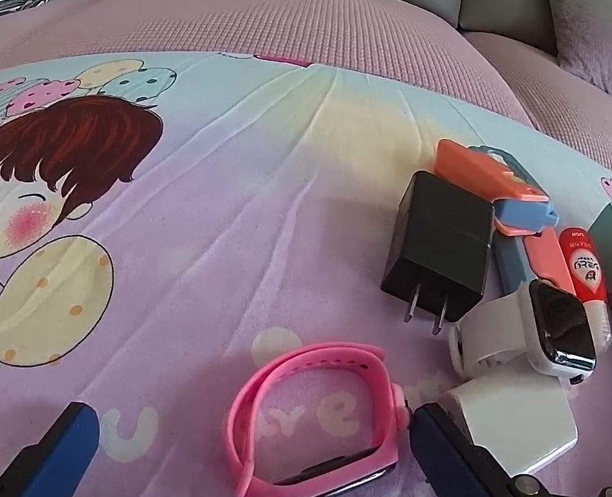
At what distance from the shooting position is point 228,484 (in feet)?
0.314

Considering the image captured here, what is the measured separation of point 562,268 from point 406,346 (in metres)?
0.097

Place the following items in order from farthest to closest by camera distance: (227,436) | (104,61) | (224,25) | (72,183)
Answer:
1. (224,25)
2. (104,61)
3. (72,183)
4. (227,436)

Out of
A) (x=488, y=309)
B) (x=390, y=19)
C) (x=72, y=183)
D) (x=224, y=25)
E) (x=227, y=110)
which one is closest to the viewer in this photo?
(x=488, y=309)

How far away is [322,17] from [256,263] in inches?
15.63

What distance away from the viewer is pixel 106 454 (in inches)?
3.70

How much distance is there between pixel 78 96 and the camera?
223mm

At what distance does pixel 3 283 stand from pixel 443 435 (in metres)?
0.184

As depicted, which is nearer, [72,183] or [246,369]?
[246,369]

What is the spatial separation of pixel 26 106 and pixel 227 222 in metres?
0.212

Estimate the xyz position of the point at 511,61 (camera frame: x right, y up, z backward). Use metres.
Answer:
(0.378, 0.345, -0.536)

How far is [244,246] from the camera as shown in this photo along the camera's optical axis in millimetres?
153

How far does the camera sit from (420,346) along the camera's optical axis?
0.451 feet

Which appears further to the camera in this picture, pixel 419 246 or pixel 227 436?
pixel 419 246

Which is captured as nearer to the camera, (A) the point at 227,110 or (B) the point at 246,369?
(B) the point at 246,369

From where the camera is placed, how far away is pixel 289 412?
0.115m

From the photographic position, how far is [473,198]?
6.12 inches

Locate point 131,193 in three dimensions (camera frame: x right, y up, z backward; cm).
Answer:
(-8.3, 2.9, -16.4)

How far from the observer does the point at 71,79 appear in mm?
245

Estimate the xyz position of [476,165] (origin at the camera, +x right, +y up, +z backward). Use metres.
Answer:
(0.089, 0.045, -0.176)

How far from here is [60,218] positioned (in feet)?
0.495

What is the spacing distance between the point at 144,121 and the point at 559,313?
0.231 m

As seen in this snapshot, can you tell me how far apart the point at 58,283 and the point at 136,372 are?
5.7cm
